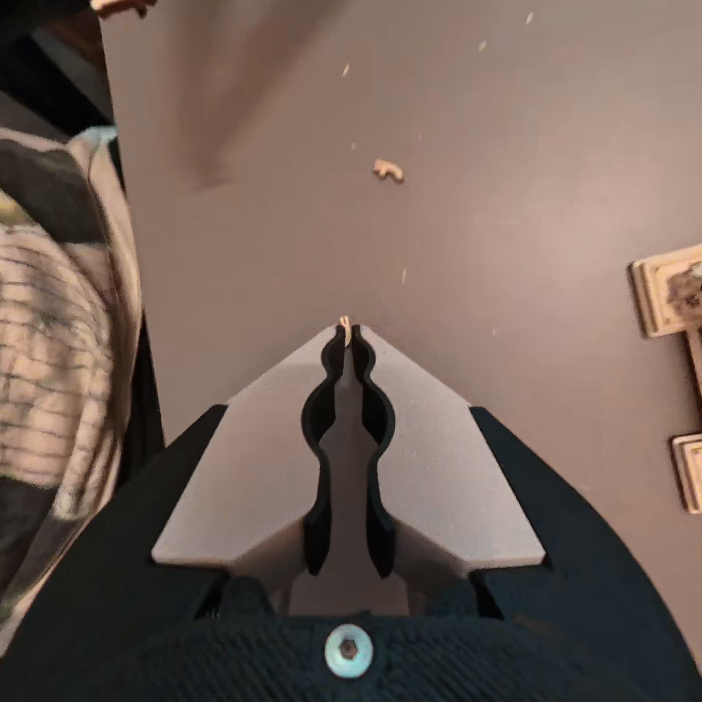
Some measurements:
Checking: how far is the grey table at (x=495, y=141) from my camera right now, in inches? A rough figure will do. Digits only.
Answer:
6
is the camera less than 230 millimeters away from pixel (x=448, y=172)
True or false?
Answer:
True
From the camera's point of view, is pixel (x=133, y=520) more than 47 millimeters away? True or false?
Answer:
True
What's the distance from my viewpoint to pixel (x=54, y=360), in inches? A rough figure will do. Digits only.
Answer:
8
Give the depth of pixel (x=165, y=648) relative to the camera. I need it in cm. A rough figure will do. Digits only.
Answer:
5
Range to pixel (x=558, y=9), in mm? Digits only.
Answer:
140
